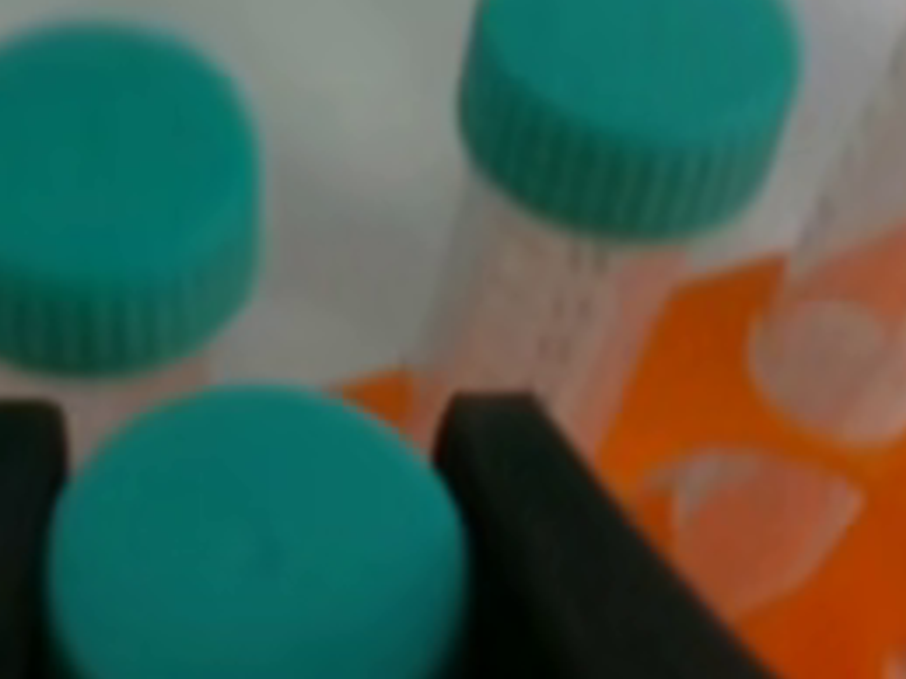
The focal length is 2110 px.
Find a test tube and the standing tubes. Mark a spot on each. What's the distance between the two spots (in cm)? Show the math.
Test tube: pixel (253, 624), depth ~ 9.7 cm
Standing tubes: pixel (89, 197), depth ~ 12.4 cm
Gap across the image ~ 1.9 cm
Depth gap = 12.4 - 9.7 = 2.7 cm
Straight-line distance = sqrt(gap across the image**2 + depth gap**2) = sqrt(1.9**2 + 2.7**2) = 3.3 cm
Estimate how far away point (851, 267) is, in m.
0.183
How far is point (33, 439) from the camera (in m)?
0.113
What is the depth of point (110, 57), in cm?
13.2
